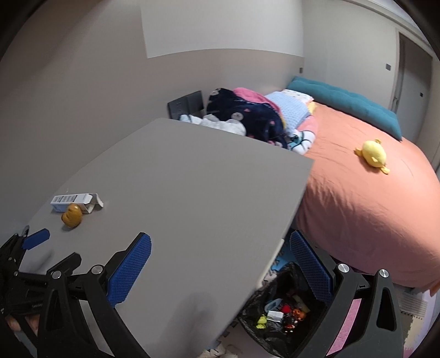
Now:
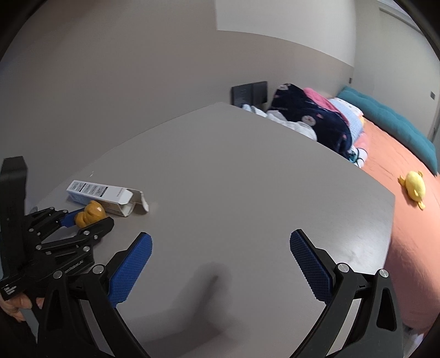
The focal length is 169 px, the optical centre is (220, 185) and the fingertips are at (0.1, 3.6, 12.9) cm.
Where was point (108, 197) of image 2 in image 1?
[77, 201]
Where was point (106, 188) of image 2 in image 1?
[76, 196]
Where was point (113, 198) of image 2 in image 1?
[80, 201]
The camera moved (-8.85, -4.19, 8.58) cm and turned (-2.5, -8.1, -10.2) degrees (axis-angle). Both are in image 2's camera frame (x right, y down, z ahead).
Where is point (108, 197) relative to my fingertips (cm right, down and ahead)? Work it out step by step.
In image 1: (77, 201)
Lens distortion: too large to triangulate
Depth by eye ~ 18.4 cm
Right of the camera ~ -14.5 cm
Down from the camera ~ 1.5 cm
From the fingertips = (right, down, depth) - fingertips = (-14.5, 1.5, 18.4) - (0.1, 3.6, 12.9) = (-14.6, -2.1, 5.5) cm
Would closing now pinch that exact spot? no
